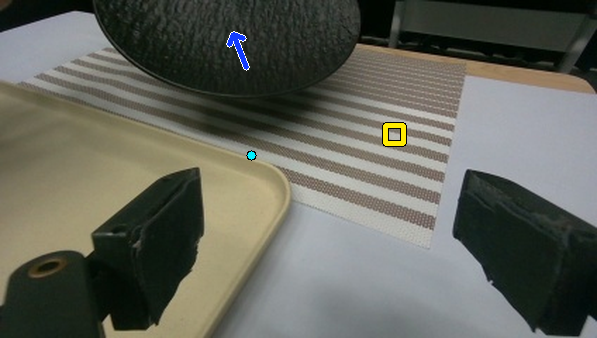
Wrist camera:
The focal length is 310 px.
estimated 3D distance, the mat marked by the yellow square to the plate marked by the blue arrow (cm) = 17
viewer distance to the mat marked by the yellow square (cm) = 26
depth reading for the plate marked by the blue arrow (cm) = 27
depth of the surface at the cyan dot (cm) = 24
